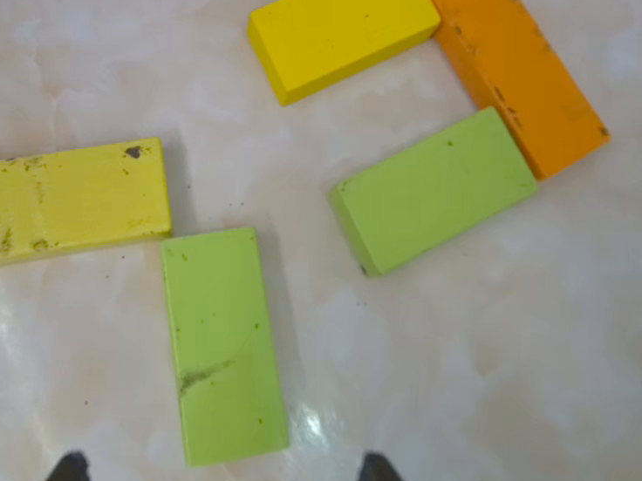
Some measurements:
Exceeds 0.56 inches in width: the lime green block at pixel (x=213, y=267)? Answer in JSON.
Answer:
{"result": true}
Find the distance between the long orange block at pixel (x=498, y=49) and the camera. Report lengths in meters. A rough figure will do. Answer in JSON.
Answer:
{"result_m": 0.20}
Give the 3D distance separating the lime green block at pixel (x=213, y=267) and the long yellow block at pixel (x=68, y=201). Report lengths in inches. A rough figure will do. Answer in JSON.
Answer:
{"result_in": 2}
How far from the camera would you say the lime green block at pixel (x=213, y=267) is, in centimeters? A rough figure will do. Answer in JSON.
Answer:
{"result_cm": 18}
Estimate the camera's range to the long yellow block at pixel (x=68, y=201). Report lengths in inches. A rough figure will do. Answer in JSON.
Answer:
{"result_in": 7}
